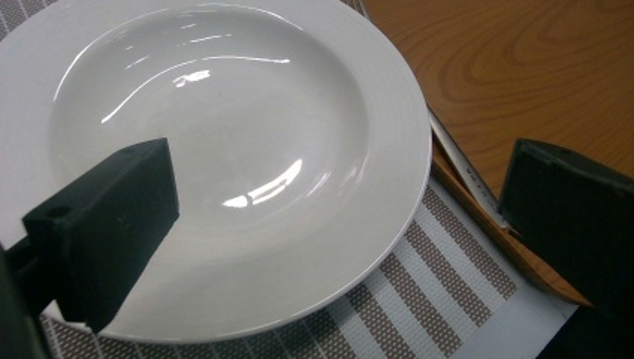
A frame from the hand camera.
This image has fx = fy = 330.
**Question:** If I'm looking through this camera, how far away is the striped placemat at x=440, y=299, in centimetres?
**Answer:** 16.0 centimetres

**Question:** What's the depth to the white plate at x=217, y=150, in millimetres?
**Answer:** 176 millimetres

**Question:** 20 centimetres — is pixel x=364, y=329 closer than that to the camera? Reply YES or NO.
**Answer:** YES

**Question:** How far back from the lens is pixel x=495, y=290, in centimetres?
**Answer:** 16.6 centimetres

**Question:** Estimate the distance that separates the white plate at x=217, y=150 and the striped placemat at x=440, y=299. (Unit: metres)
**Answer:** 0.138 metres

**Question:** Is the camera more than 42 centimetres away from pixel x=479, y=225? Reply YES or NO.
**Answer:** NO

